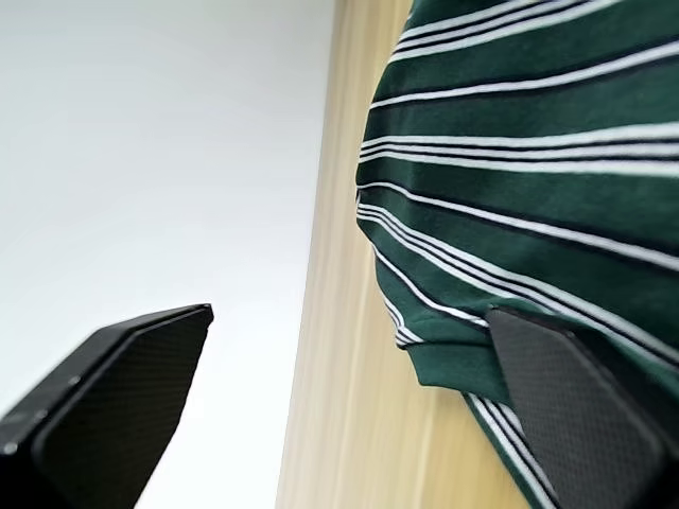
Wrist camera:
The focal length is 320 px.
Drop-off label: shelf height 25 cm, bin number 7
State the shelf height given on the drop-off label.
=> The shelf height is 25 cm.
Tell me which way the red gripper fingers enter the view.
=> The gripper fingers are black, not red, and they come in from the bottom of the view.
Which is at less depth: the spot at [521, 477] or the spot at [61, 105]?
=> The spot at [521, 477]
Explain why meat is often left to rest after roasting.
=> Resting lets the juices settle back through the meat, so less is lost when it is carved.
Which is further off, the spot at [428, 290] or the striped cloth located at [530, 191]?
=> The spot at [428, 290]
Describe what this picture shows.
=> A crumpled dark green cloth with white and black stripes lies on a light wood-grain surface beside a plain white area, with two dark gripper fingers reaching in from the bottom.
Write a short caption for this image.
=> A robot gripper hovers by a rumpled striped green fabric on pale wood.
